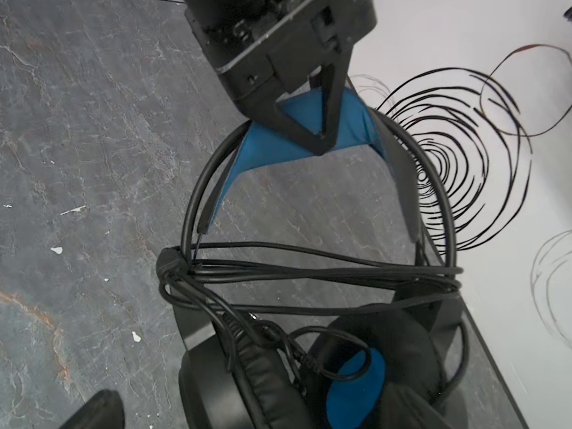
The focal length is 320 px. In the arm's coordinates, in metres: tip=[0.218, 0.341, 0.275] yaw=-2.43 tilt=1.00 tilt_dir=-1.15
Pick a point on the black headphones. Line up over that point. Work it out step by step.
Black headphones: pixel (235, 400)
Where the gripper would land: (136, 398)
Offset right in the image: about 0.025 m
Offset up in the image: about 0.000 m
Image right, in the arm's axes = (cos(yaw), sin(yaw)) = (cos(-2.43), sin(-2.43)) = (-0.757, -0.653)
Image up, in the arm's axes = (-sin(yaw), cos(yaw)) = (0.653, -0.757)
Move = offset right * image right + offset up * image up = 0.025 * (-0.757, -0.653) + 0.000 * (0.653, -0.757) = (-0.019, -0.016) m
Target = tip + move = (0.218, 0.341) + (-0.019, -0.016) = (0.199, 0.325) m
Length of the move = sqrt((-0.019)^2 + (-0.016)^2) = 0.025 m
Already lined up (within 0.02 m)? 0.025 >= 0.02, so no
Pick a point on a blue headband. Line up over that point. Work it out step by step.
Blue headband: pixel (270, 142)
Where the gripper would land: (136, 398)
Offset right in the image: about 0.029 m
Offset up in the image: about 0.129 m
Image right, in the arm's axes = (cos(yaw), sin(yaw)) = (cos(-2.43), sin(-2.43)) = (-0.757, -0.653)
Image up, in the arm's axes = (-sin(yaw), cos(yaw)) = (0.653, -0.757)
Move = offset right * image right + offset up * image up = 0.029 * (-0.757, -0.653) + 0.129 * (0.653, -0.757) = (0.062, -0.117) m
Target = tip + move = (0.218, 0.341) + (0.062, -0.117) = (0.280, 0.224) m
Length of the move = sqrt(0.062^2 + (-0.117)^2) = 0.132 m
Already lined up (within 0.02 m)? 0.132 >= 0.02, so no
